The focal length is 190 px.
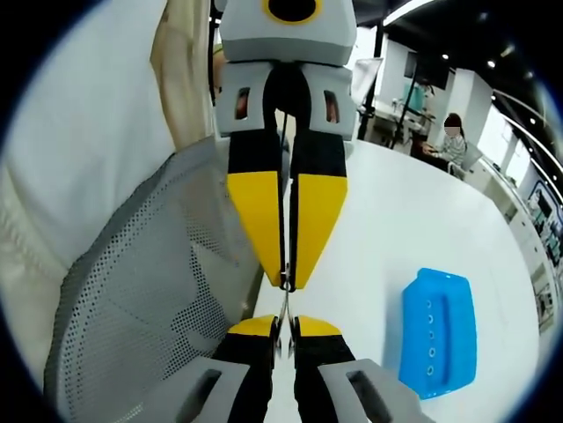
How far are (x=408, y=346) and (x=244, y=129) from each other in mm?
271

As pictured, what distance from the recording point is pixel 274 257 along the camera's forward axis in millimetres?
73

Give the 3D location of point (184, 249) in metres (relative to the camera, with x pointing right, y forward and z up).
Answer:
(-0.109, 0.182, -0.026)

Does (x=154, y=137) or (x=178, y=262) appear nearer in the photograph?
(x=154, y=137)

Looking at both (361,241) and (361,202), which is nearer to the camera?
(361,241)

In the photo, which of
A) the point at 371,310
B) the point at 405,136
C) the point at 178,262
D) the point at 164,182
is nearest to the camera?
the point at 164,182

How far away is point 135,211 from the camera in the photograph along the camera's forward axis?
128mm

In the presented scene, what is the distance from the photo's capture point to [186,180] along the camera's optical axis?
6.82 inches

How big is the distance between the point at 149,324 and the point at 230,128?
183 millimetres

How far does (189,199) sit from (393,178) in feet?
1.623

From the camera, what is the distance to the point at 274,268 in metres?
0.074

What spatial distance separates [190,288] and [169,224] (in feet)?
0.251

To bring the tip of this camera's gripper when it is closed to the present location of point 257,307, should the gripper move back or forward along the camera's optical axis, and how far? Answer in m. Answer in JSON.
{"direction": "forward", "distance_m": 0.080}

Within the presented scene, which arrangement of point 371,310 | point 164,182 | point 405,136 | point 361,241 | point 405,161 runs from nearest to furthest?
point 164,182
point 371,310
point 361,241
point 405,161
point 405,136

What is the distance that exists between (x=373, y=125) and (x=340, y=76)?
280.5 centimetres

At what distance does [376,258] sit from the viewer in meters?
0.263

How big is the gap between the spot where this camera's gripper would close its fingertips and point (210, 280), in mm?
122

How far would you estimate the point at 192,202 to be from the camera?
18.4cm

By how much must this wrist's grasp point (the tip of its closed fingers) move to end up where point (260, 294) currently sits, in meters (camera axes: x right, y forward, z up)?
(-0.032, 0.092, -0.023)

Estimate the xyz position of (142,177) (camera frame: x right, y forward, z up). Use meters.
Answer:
(-0.119, 0.119, 0.041)

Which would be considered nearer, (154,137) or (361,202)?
(154,137)

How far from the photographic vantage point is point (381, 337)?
181 mm

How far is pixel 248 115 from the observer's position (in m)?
0.078

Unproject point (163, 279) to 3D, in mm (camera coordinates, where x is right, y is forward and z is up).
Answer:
(-125, 157, -55)

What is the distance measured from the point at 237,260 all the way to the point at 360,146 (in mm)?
562

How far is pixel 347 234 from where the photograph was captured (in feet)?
0.959

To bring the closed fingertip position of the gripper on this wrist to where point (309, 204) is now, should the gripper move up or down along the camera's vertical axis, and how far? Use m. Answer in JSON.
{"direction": "up", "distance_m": 0.070}
